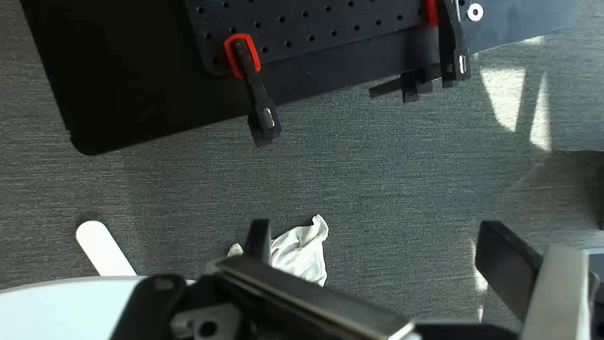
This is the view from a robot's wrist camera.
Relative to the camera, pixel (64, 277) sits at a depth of 112.4 cm.
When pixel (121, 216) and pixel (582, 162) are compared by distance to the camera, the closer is pixel (121, 216).
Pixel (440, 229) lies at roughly 129.6 cm from the camera.
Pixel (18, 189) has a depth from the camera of 109.0 cm.
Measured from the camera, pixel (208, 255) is 118.0 cm away.
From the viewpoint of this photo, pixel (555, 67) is 132.0 cm away.
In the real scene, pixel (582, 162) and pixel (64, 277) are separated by 173.7 cm, point to point.
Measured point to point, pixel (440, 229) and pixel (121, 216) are 100.7 cm apart.
